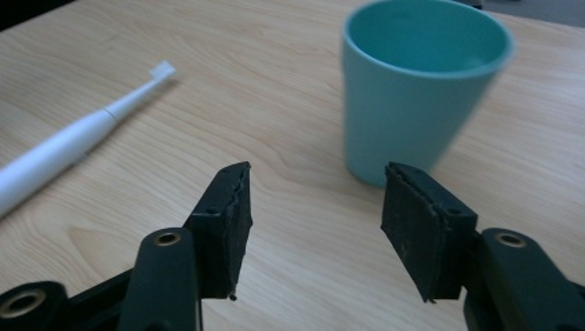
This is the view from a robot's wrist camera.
Distance of point <548, 99> from the lens?
A. 27.0 centimetres
B. 54.0 centimetres
C. 13.5 centimetres
D. 6.8 centimetres
A
How far off is point <264, 266> from whoever took this picture?
A. 28.7 centimetres
B. 11.7 centimetres
C. 44.9 centimetres
D. 18.3 centimetres
D
Camera-to-point <504, 75> range?
A. 29.6 centimetres
B. 116.3 centimetres
C. 73.7 centimetres
D. 46.7 centimetres
A
Give the depth of point <264, 91> relative to the camera.
A. 14.5 centimetres
B. 29.3 centimetres
B
Tell me how far into the scene point <94, 315> sits, measured from the camera.
A. 6.0 centimetres
B. 12.7 centimetres
A
What's the 3D distance point <504, 75> to point <345, 26>?
A. 53.4 centimetres
B. 22.5 centimetres
C. 82.3 centimetres
D. 34.7 centimetres
B
How much distance separates the camera from point <345, 26>?
A. 16.4 centimetres
B. 7.9 centimetres
A
